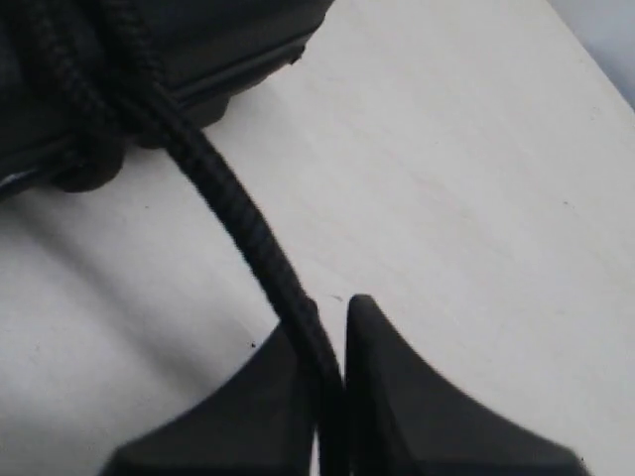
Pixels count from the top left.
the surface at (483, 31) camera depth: 30.0cm
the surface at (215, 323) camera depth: 14.6cm
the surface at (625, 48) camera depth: 37.0cm
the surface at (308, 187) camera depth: 18.3cm
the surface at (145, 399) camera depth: 12.9cm
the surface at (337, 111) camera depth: 20.5cm
